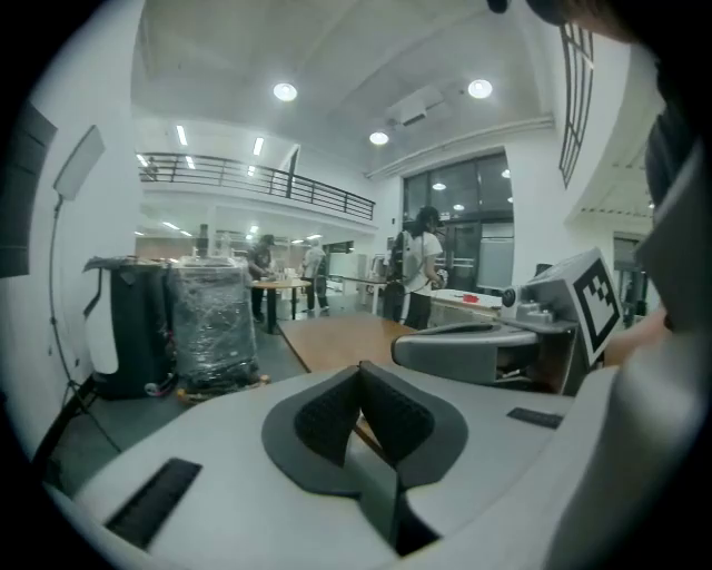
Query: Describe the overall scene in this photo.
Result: This is a wide fisheye view of a bright, white-walled indoor workspace with a high ceiling and a railed upper level. Several people are standing around tables in the background, and bulky equipment sits on the left. Grey gripper parts with dark fingers fill the foreground.
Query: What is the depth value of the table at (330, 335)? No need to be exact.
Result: 72 cm.
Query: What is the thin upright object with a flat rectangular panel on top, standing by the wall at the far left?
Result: It looks like a studio light panel on a stand.
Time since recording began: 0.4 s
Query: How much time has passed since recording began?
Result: 0.4 seconds have passed since recording began.
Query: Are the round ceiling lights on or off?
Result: On
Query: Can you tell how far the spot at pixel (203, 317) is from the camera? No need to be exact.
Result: 82 cm.
